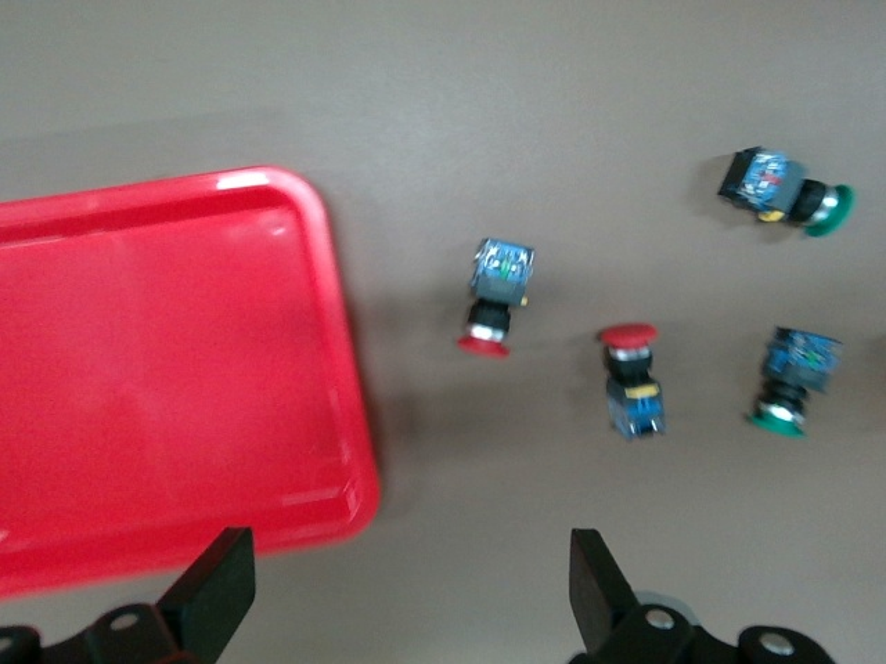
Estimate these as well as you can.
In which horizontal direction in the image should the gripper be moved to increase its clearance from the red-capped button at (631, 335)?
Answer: left
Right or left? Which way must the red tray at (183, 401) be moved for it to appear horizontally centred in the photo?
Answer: right
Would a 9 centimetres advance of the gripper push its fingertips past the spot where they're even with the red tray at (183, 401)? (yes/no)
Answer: No
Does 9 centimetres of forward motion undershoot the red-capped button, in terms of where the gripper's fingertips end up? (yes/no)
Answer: Yes
